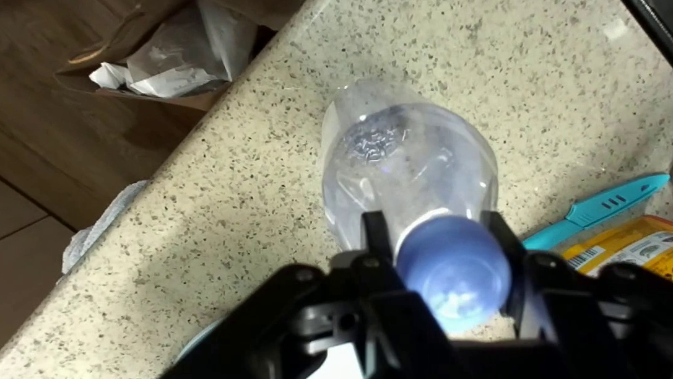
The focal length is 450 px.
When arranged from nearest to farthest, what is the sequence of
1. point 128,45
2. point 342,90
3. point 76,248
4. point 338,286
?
point 338,286 < point 342,90 < point 76,248 < point 128,45

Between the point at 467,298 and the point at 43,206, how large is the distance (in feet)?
4.19

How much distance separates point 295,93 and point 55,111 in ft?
3.31

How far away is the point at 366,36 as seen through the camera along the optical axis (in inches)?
14.25

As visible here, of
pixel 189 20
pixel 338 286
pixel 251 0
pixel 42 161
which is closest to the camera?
pixel 338 286

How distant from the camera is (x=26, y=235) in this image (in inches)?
37.85

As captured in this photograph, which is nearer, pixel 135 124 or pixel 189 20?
pixel 189 20

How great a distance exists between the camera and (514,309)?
0.14 metres

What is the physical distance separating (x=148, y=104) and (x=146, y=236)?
87.7 centimetres

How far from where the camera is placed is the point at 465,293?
13.5 centimetres

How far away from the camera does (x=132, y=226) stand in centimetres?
36.8

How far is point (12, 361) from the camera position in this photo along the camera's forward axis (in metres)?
0.38

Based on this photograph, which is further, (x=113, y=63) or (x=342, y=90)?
(x=113, y=63)

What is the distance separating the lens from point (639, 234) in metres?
0.39

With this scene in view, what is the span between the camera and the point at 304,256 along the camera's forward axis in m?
0.39

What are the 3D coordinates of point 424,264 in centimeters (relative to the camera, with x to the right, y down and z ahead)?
(2.7, 2.3, 13.7)

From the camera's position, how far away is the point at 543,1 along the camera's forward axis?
0.37 metres

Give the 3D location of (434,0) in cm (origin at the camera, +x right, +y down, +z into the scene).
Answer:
(7.9, -15.0, 36.3)

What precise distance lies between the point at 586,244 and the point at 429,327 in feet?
1.27

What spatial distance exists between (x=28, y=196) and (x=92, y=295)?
37.52 inches

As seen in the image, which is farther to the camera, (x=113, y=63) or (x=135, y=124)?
(x=135, y=124)

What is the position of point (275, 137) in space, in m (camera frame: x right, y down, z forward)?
(-0.048, -0.042, 0.368)

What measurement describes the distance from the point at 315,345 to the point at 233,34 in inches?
28.35
